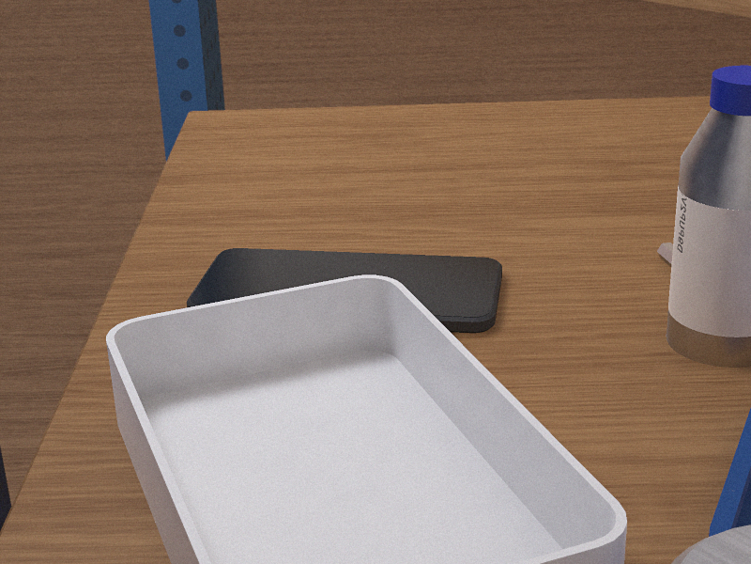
| nearest to cam (the surface at <639, 14>|the surface at <513, 456>) | The surface at <513, 456> |
| direct distance the surface at <639, 14>–the surface at <614, 235> | 3384 millimeters |
| real distance the surface at <449, 346> to the surface at <513, 456> | 59 millimeters |
| the surface at <485, 522> camera distance | 437 millimeters |
| distance from camera to the surface at <449, 346> | 487 millimeters |
| range to the surface at <701, 242> | 522 millimeters |
| nearer to lens (the surface at <614, 235> / the surface at <509, 401>) | The surface at <509, 401> |
| spatial distance the surface at <701, 242> to the surface at <485, 522> | 166 millimeters |
